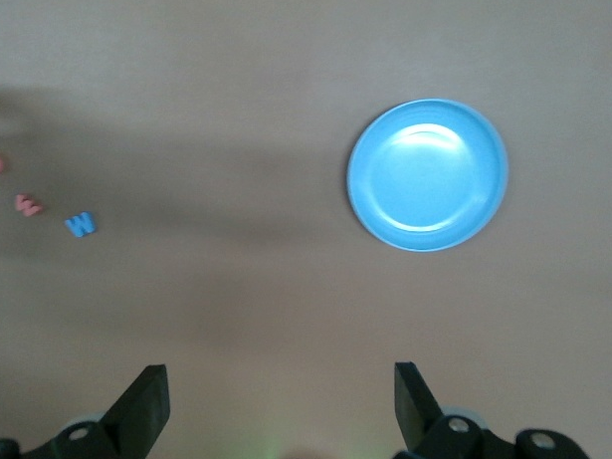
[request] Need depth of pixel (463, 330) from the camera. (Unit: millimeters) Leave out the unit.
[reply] 565
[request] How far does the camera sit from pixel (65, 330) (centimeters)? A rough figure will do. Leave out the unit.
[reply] 64
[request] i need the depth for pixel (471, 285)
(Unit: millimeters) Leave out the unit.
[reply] 545
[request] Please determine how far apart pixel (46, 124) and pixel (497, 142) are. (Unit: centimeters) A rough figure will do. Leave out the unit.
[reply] 61
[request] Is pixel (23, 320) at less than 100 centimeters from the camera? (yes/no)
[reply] Yes
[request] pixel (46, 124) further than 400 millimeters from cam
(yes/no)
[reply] Yes
